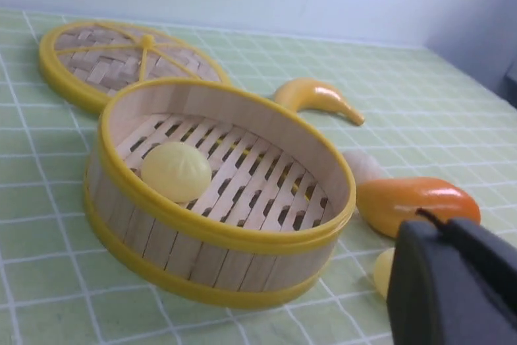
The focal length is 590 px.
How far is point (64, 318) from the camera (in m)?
0.368
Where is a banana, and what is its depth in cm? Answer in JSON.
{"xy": [304, 93], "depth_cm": 70.2}
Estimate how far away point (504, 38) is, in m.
1.232
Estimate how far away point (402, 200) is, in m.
0.529
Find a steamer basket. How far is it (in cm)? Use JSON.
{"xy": [231, 248], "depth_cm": 39.3}
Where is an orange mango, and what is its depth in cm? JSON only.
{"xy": [389, 197], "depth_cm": 53.1}
